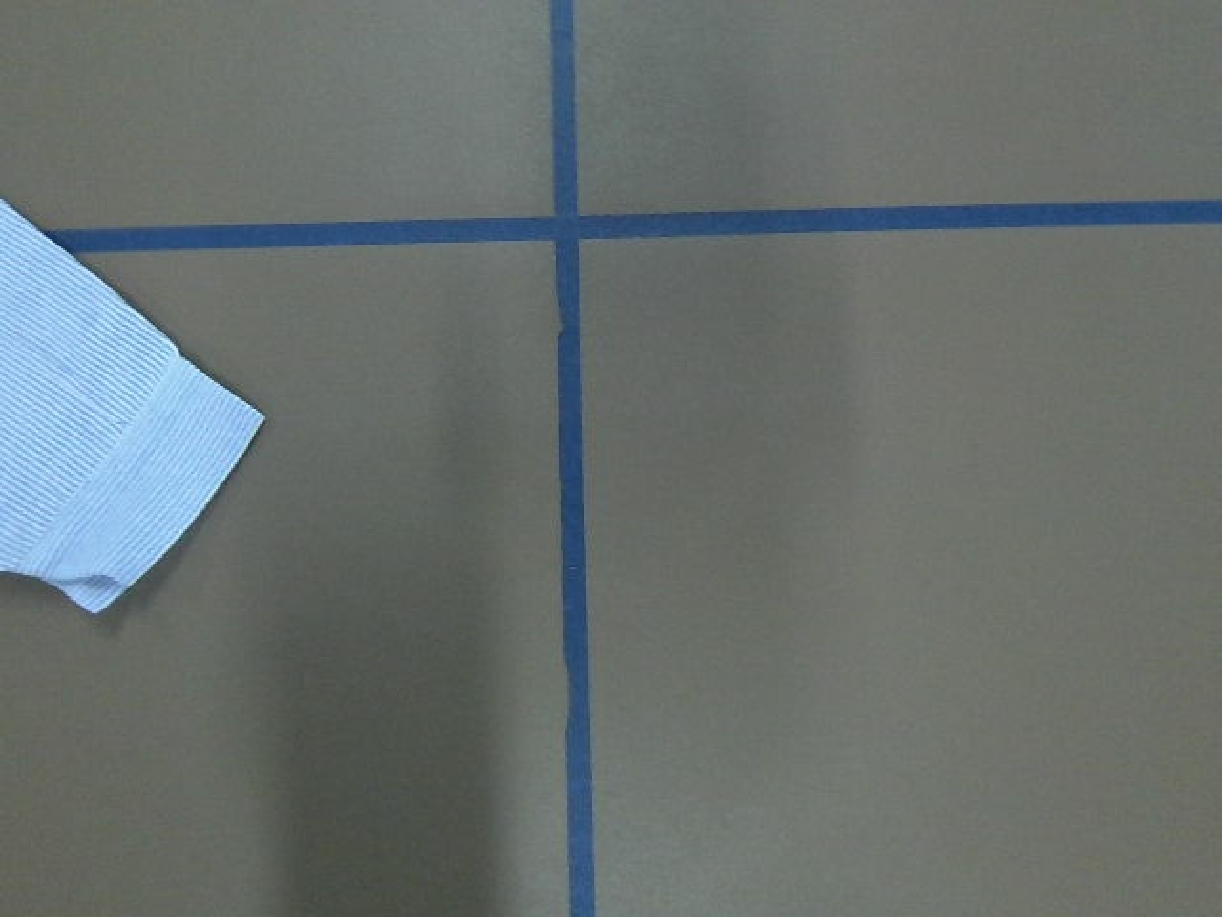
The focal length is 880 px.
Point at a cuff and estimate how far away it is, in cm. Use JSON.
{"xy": [193, 430], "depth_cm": 36.1}
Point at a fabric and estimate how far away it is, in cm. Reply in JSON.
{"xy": [121, 440], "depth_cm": 35.9}
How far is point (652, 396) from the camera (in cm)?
36.4
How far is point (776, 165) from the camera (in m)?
0.372
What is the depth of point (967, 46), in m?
0.377
